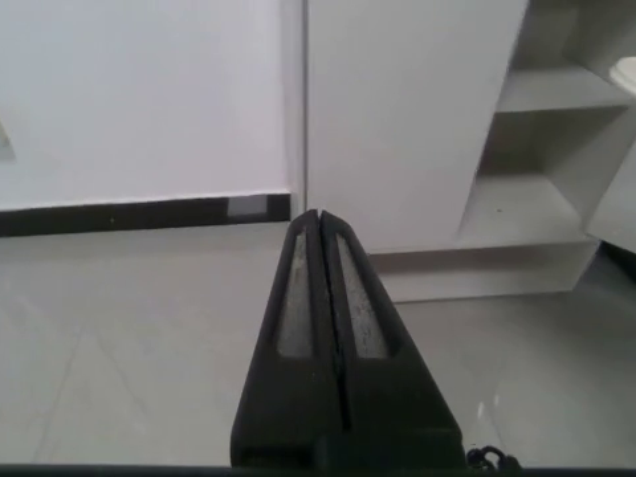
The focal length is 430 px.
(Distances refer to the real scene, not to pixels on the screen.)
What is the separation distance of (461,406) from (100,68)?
2.136 ft

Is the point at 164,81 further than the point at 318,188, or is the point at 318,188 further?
the point at 164,81

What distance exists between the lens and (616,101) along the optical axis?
0.524 metres

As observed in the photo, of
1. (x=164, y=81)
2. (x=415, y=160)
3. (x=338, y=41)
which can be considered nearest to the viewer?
(x=338, y=41)

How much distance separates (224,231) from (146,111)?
0.230 metres

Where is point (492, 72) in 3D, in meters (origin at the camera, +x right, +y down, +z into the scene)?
(0.166, -0.160, 0.431)

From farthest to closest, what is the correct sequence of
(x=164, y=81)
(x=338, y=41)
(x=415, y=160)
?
(x=164, y=81)
(x=415, y=160)
(x=338, y=41)

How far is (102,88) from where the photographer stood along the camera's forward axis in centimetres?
58.5

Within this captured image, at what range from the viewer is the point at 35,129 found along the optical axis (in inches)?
23.80

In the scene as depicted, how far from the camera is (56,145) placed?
2.045 ft

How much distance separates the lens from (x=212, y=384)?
542mm

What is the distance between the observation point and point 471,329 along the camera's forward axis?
0.633 m

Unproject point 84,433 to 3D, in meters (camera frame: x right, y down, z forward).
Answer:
(-0.281, 0.234, 0.489)

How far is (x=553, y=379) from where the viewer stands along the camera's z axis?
58.3 centimetres

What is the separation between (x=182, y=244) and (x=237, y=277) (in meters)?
0.123

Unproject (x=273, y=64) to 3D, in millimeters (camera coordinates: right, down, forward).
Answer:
(-64, -243, 600)

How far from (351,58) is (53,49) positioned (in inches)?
16.46

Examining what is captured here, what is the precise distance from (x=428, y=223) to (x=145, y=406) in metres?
0.419

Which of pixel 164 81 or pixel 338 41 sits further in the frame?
pixel 164 81

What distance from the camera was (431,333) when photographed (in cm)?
62.3

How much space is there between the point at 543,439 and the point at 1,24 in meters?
0.841

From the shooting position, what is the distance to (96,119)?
61.1 cm
